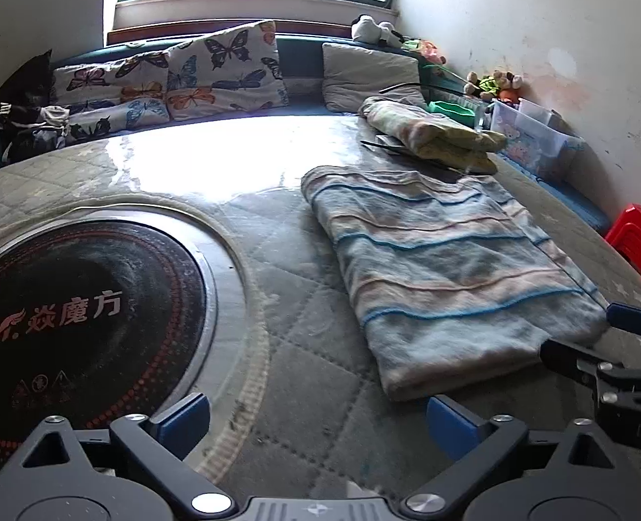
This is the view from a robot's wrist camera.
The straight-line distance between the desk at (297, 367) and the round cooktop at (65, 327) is 15.4 centimeters.
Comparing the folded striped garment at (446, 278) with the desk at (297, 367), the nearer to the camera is the desk.
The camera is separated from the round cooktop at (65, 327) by 19.3 centimeters.
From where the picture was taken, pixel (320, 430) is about 16.3 centimeters away.
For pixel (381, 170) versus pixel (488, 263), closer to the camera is pixel (488, 263).
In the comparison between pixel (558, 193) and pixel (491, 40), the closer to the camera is pixel (558, 193).
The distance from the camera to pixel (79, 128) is 125.8 centimeters.
